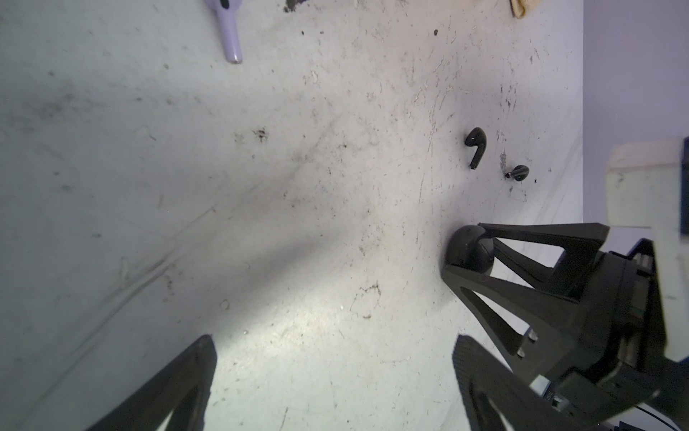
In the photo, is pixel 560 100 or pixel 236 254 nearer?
pixel 236 254

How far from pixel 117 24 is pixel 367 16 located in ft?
0.403

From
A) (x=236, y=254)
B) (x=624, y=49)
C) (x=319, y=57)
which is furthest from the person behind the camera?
(x=624, y=49)

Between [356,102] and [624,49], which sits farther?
[624,49]

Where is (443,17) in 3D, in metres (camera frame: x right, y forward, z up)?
(0.083, 0.189, 0.142)

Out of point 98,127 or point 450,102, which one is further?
point 450,102

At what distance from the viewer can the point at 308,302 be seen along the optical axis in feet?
0.424

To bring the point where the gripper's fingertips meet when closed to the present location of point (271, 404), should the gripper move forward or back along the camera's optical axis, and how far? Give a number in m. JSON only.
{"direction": "forward", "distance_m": 0.025}

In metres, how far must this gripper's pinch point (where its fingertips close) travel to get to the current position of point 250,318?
0.044

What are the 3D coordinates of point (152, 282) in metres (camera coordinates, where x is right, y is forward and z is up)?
(-0.070, 0.091, -0.025)

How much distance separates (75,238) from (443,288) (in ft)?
0.714

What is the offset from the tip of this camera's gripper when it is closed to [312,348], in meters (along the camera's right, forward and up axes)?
(-0.013, 0.038, -0.018)

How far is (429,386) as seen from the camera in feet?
0.638

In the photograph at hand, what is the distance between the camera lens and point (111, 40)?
8.2 cm

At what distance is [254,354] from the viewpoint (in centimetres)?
11.4

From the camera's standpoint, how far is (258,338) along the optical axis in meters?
0.115

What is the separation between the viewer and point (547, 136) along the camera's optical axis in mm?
337

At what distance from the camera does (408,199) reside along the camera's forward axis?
0.567ft

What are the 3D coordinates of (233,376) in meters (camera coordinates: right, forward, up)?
(-0.047, 0.109, -0.069)

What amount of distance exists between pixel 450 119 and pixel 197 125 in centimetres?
18.4

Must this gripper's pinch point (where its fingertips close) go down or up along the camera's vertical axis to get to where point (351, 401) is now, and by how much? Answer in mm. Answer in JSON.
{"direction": "down", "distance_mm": 57}

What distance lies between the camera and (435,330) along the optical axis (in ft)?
0.646

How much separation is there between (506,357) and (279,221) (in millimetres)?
176

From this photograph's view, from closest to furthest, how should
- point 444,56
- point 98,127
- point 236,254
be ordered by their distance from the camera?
point 98,127, point 236,254, point 444,56

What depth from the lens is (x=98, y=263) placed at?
0.271ft

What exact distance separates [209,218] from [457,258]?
6.89 inches

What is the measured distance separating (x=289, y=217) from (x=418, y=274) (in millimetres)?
112
